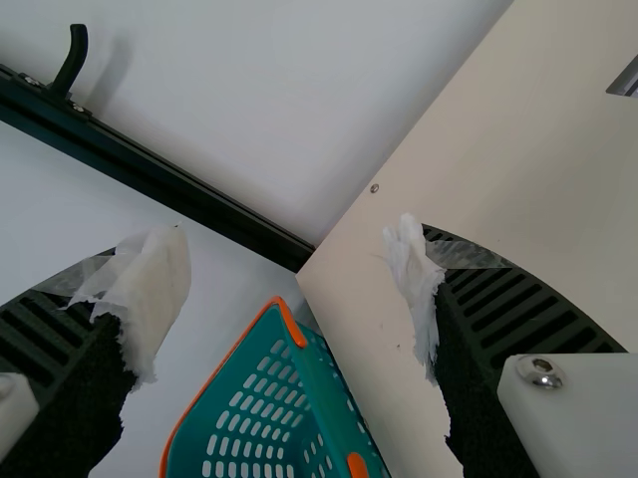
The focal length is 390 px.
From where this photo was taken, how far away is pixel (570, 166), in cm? ~33.8 cm
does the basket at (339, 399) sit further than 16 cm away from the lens Yes
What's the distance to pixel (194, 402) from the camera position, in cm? ~53.4 cm
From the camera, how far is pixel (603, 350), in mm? ~76 mm
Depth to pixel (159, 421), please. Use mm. ~699 mm
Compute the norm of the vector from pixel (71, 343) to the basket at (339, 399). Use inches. ~12.6 in
